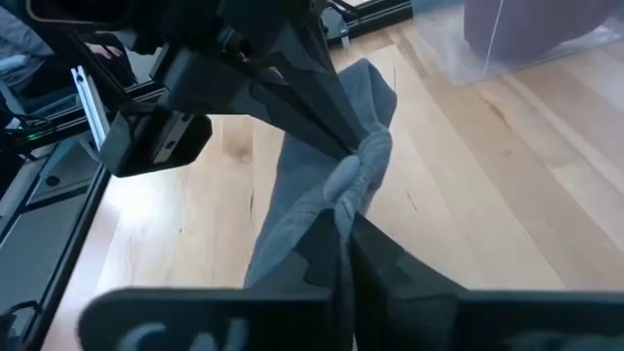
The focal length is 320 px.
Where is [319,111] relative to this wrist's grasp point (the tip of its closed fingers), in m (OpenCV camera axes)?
(-0.007, -0.045, 0.023)

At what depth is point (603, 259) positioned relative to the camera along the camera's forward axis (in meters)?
0.23

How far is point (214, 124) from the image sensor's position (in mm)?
487

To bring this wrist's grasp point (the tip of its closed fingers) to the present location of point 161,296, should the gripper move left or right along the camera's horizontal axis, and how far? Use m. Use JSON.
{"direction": "left", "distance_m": 0.027}

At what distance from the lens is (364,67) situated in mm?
154

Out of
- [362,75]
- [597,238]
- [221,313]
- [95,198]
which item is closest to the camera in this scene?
[221,313]

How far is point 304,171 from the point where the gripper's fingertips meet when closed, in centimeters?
3.8

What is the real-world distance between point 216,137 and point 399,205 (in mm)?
285

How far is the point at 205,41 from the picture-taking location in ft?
0.46

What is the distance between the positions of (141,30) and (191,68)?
0.03m

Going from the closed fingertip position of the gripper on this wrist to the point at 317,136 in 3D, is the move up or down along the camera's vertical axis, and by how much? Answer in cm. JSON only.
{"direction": "up", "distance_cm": 3.5}

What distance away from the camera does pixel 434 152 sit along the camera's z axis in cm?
33.2

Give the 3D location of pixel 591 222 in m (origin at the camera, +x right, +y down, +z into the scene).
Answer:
(0.219, 0.036, 0.245)

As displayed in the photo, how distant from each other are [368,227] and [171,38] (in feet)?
0.38

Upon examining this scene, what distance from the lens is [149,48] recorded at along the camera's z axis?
0.14 metres

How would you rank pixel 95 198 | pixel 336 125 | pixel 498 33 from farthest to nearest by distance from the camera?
pixel 95 198 > pixel 498 33 > pixel 336 125

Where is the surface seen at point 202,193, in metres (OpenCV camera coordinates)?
(-0.135, 0.021, 0.395)

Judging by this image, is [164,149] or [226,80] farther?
[164,149]

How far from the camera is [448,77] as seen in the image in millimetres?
397

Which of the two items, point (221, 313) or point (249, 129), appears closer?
point (221, 313)

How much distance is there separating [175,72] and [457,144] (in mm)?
288

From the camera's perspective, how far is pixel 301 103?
0.14 m

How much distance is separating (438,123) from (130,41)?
312 millimetres

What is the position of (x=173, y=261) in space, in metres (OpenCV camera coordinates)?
(-0.148, 0.091, 0.339)

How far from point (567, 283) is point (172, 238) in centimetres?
36.8

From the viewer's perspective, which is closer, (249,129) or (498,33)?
(498,33)

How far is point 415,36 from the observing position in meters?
0.48
